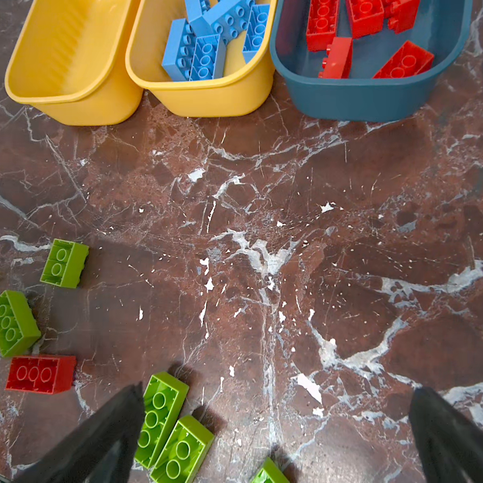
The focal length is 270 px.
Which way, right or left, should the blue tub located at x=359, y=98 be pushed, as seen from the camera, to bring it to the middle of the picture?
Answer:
Left
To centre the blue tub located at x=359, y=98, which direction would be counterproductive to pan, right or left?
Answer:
Left
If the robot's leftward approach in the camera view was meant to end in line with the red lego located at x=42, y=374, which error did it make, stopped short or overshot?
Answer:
Stopped short
